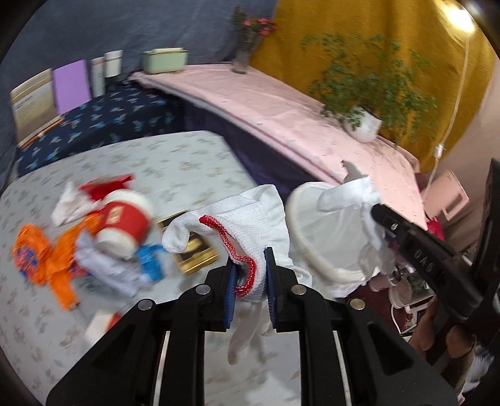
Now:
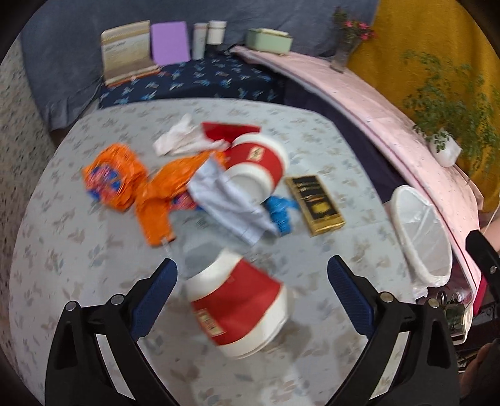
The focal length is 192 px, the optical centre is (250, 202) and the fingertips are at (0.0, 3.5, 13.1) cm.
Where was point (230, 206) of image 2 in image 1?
[102, 270]
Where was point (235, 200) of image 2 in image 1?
[101, 266]
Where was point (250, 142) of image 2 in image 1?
[111, 203]
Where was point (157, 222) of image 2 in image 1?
[64, 291]
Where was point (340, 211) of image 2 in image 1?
[212, 244]
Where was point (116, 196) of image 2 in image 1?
[36, 273]
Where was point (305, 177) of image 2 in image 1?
[175, 216]
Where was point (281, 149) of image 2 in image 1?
[143, 198]
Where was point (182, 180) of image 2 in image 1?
[71, 251]
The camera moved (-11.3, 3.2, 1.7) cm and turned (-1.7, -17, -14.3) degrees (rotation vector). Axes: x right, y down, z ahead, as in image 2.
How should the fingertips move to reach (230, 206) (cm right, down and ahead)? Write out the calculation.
Match in image 1: (102, 270)
Lens distortion: too large to triangulate
Depth by eye: about 20.0 cm
Right of the camera = (x - centre x) * depth / focal length = (230 - 250) * 20.0 / 192 = -2.1 cm
Down from the camera = (y - centre y) * depth / focal length = (206 - 202) * 20.0 / 192 = 0.4 cm
From the fingertips = (right, down, depth) - fingertips = (-2.1, 0.4, 20.0) - (0.0, 3.5, 13.1) = (-2.1, -3.1, 6.9) cm
Between the fingers? no
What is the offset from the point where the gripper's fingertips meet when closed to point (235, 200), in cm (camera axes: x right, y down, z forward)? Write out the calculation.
Match in image 1: (101, 266)
Lens distortion: too large to triangulate
Depth by eye: about 19.2 cm
Right of the camera = (x - centre x) * depth / focal length = (235 - 250) * 19.2 / 192 = -1.5 cm
Down from the camera = (y - centre y) * depth / focal length = (200 - 202) * 19.2 / 192 = -0.2 cm
From the fingertips = (right, down, depth) - fingertips = (-1.5, -0.2, 19.2) - (0.0, 3.5, 13.1) = (-1.5, -3.7, 6.1) cm
Between the fingers? no
